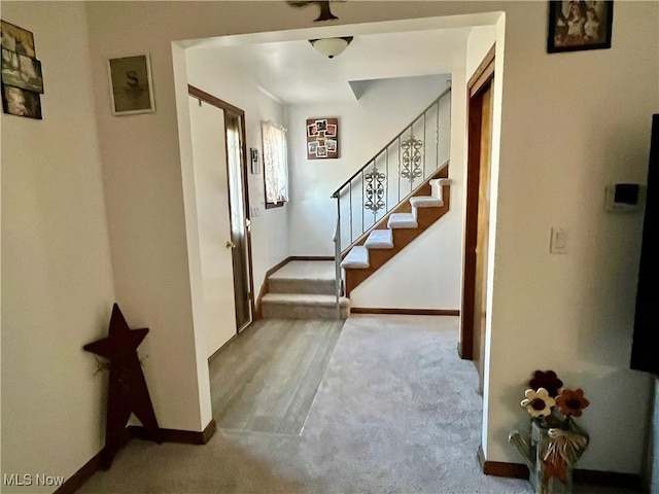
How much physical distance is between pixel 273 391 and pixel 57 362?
52.9 inches

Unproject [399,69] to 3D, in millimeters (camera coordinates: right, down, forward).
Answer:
(659, -1685, 3643)

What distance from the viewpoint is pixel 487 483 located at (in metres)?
1.79

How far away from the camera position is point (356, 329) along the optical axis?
372 centimetres

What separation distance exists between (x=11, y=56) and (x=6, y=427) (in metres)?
1.46

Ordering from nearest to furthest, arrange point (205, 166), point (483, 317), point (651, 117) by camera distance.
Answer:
point (651, 117), point (483, 317), point (205, 166)

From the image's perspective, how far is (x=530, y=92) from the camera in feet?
5.15

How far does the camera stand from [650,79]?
4.89 feet

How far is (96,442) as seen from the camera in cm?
196

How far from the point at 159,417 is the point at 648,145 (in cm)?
267

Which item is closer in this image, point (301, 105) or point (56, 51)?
point (56, 51)

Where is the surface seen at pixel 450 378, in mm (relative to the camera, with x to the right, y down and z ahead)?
(870, 944, 2762)

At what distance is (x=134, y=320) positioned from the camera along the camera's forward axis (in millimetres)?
2082

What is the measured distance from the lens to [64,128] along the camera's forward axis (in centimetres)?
176

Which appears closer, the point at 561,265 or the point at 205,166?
the point at 561,265

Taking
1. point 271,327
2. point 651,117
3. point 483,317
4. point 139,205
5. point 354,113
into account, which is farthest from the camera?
point 354,113

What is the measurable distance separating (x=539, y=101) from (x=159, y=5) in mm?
1749

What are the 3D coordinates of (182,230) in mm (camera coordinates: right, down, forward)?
(-745, -86, 1951)

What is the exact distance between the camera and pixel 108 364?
1.98 m

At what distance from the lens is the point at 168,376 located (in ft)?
6.90

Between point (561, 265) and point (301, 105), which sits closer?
point (561, 265)

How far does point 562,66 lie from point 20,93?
2184 millimetres

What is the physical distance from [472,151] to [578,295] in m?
1.40
